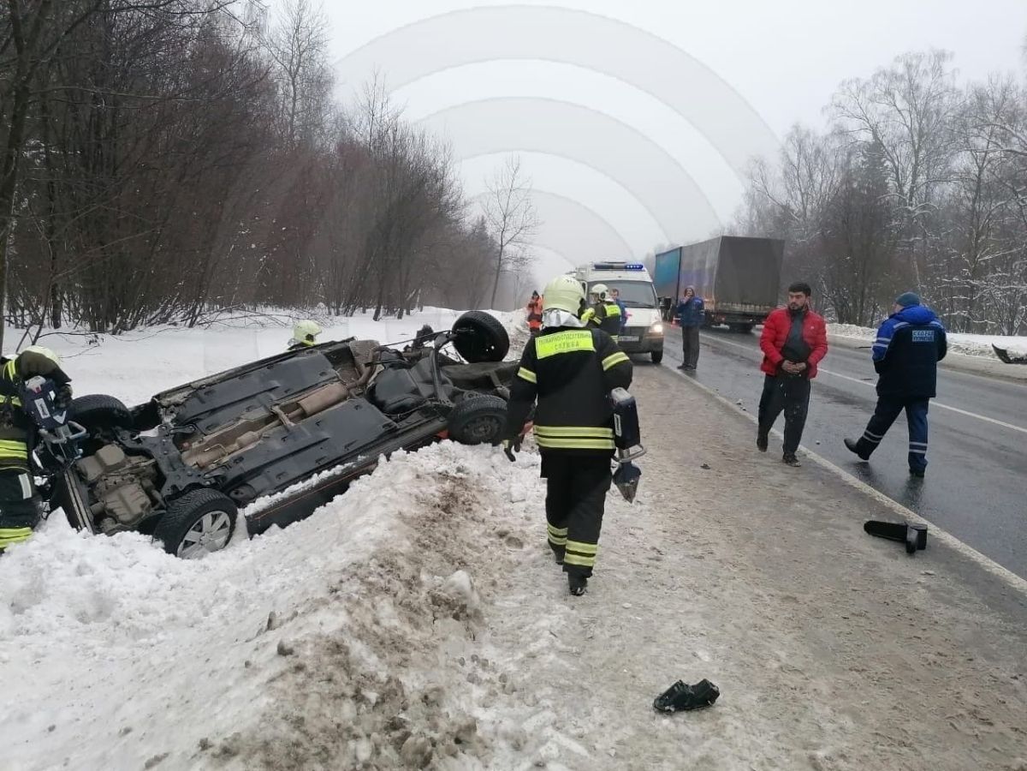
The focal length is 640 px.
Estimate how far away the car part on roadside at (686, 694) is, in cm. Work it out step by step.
Edges: (654, 699), (720, 692)
Real size: about 28.0 cm
Size in the image = sqrt((720 - 654)^2 + (699 - 692)^2) = 66 px
Depth = focal length * real size / size in the image = 640 * 28.0 / 66 = 271.5 cm
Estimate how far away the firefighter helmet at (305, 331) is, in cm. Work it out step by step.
Edges: (292, 332), (321, 332)
Real size: about 31.4 cm
Size in the image = 321 - 292 = 29 px
Depth = focal length * real size / size in the image = 640 * 31.4 / 29 = 693.0 cm
